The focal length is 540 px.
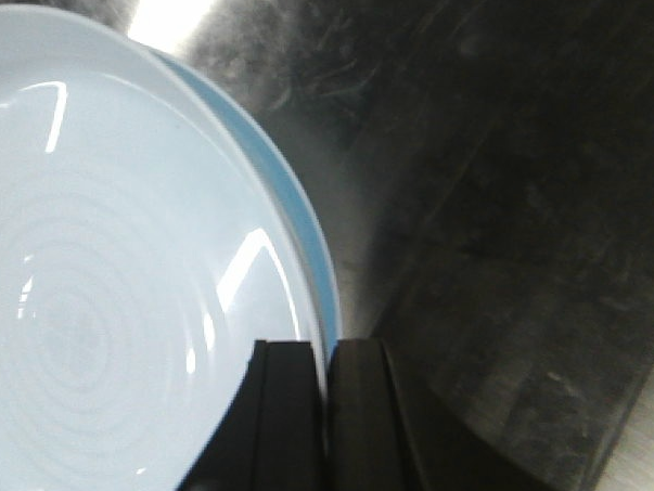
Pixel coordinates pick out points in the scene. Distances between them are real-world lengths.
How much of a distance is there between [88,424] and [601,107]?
6.96 inches

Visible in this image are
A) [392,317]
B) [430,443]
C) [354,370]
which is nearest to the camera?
[430,443]

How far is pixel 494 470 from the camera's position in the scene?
0.071 meters

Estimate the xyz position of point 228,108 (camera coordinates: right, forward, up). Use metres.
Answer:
(-0.026, 0.139, 0.036)

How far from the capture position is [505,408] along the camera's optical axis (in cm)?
17.2

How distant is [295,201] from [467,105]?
69mm

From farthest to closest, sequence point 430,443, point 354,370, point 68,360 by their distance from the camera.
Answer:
1. point 68,360
2. point 354,370
3. point 430,443

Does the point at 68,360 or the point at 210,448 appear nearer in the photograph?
the point at 210,448

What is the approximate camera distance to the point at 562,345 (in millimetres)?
169

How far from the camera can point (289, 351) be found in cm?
10.4

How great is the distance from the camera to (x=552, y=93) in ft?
0.538

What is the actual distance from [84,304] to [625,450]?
165 mm

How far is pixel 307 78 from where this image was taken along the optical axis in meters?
0.176

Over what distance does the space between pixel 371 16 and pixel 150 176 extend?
0.286 feet

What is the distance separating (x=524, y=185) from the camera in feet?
0.550

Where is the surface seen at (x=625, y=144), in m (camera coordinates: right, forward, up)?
(0.089, 0.162, 0.030)

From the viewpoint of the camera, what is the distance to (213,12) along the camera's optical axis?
17.9cm

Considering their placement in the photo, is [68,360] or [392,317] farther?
[392,317]

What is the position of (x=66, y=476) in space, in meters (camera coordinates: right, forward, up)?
(-0.077, 0.161, -0.068)

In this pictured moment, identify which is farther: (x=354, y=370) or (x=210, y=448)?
(x=354, y=370)

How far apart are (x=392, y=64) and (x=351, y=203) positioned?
0.151 feet

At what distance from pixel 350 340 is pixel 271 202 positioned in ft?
0.130

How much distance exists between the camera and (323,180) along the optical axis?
0.177m
